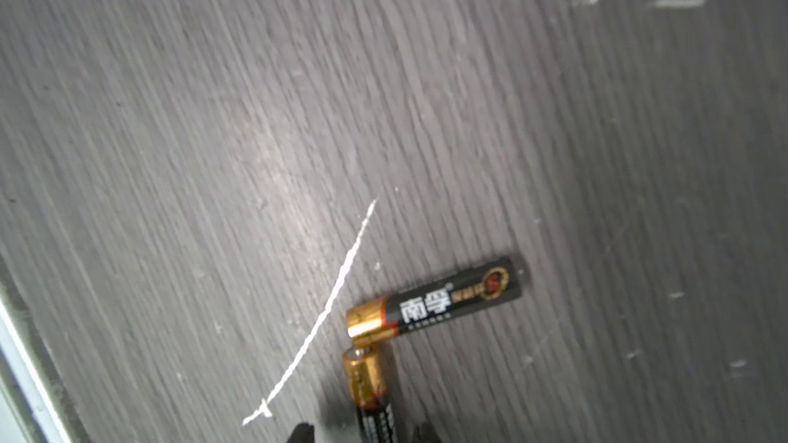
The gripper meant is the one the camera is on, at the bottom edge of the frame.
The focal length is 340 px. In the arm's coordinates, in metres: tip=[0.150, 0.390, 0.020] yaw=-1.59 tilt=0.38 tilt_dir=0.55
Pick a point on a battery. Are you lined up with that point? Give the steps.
Battery: at (362, 359)
Spot straight below the gripper: (361, 440)
Offset right in the picture ≈ 0.001 m
Offset up in the picture ≈ 0.023 m
Picture right, in the arm's axes = (cos(yaw), sin(yaw)) = (cos(-1.59), sin(-1.59)) = (-0.019, -1.000)
Picture up, in the arm's axes = (-sin(yaw), cos(yaw)) = (1.000, -0.019)
Move = offset right * picture right + offset up * picture up = 0.001 * (-0.019, -1.000) + 0.023 * (1.000, -0.019) = (0.023, -0.001) m
Target = tip + move = (0.150, 0.390) + (0.023, -0.001) = (0.173, 0.389) m
Length of the move = sqrt(0.023^2 + (-0.001)^2) = 0.023 m
Lined up (within 0.02 m)? 0.023 >= 0.02, so no
